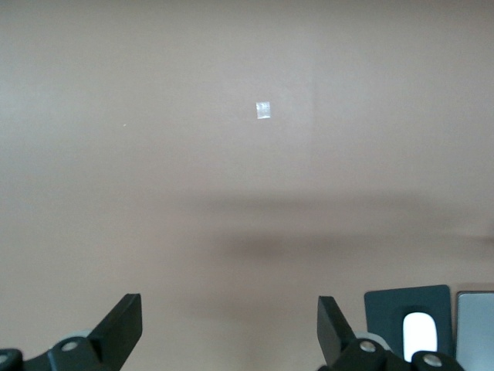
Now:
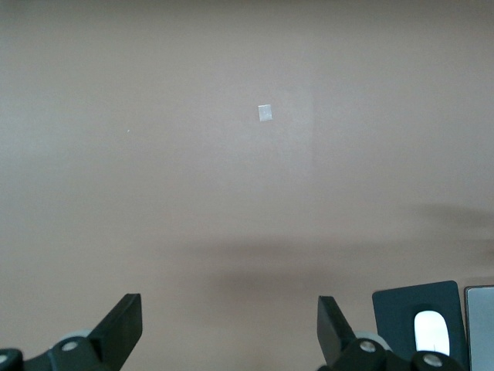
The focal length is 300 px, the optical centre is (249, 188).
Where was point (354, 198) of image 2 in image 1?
[351, 200]
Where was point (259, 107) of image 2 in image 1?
[257, 104]
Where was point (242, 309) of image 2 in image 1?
[236, 302]
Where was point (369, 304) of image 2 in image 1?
[360, 303]
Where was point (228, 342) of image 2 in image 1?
[222, 332]
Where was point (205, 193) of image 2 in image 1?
[202, 190]
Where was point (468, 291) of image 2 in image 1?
[461, 295]
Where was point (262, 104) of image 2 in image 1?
[260, 101]
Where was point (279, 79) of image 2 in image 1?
[278, 75]
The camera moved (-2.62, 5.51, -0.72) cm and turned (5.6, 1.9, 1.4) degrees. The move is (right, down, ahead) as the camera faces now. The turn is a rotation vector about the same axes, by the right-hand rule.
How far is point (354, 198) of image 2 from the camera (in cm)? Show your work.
In image 1: (351, 200)
Lens distortion: small
Without the rotation = (351, 200) rotated by (-5.6, -1.9, -1.4) degrees = (341, 227)
Shift in y = 227 - 198 = 29 px
Pixels from centre = 227 - 188 = 39 px
Depth = (focal length * move down - pixels from centre * move ahead) / shift = (300 * 5.51 - 39 * (-0.72)) / 29 = (1653 - (-28.08)) / 29 = 1681.08 / 29 = 58.0 cm
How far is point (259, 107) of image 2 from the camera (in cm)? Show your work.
In image 1: (257, 104)
Lens distortion: small
Without the rotation = (257, 104) rotated by (-5.6, -1.9, -1.4) degrees = (245, 135)
Shift in y = 135 - 107 = 28 px
Pixels from centre = 135 - 188 = -53 px
Depth = (focal length * move down - pixels from centre * move ahead) / shift = (300 * 5.51 - (-53) * (-0.72)) / 28 = (1653 - 38.16) / 28 = 1614.84 / 28 = 57.7 cm
